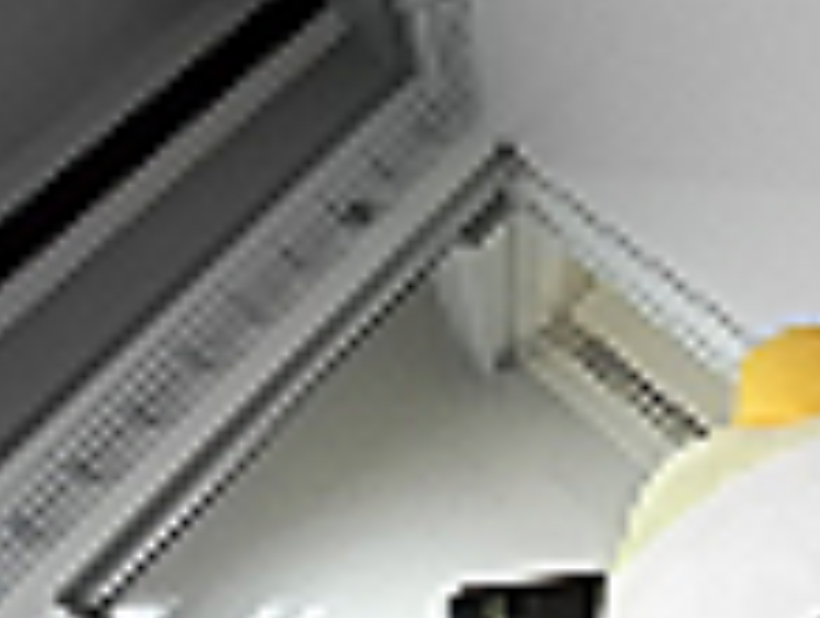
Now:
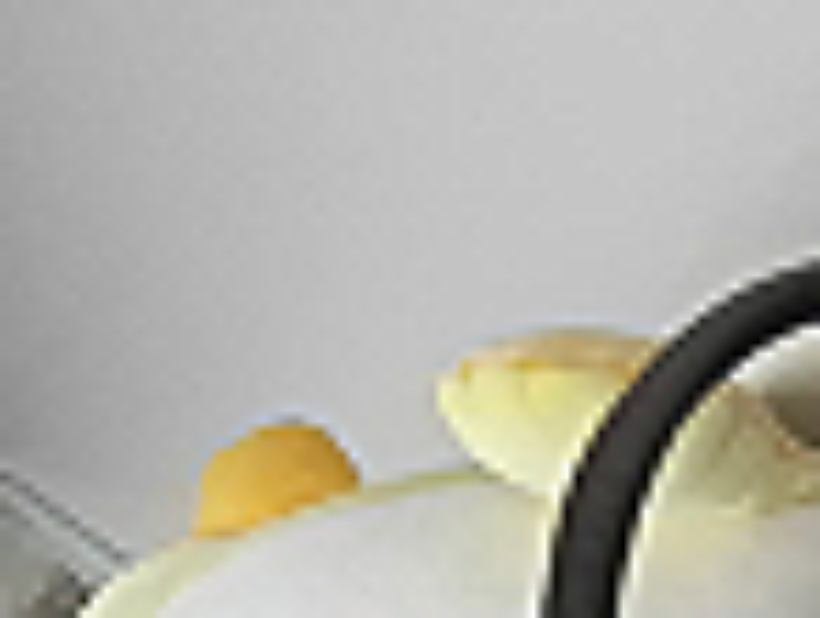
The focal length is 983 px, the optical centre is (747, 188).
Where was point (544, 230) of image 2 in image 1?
out of view
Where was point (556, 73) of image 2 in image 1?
out of view
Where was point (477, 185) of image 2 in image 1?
out of view
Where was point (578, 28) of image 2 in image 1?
out of view
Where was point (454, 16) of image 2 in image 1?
out of view
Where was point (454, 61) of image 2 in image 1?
out of view
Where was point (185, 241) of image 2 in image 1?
out of view
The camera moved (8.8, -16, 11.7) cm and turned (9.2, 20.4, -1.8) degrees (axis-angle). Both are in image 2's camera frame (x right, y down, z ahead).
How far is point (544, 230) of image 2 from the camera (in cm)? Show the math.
In image 1: out of view, so can't triangulate
Depth by eye ~ 51.3 cm
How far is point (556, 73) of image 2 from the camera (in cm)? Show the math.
In image 1: out of view, so can't triangulate
Depth by eye ~ 42.8 cm
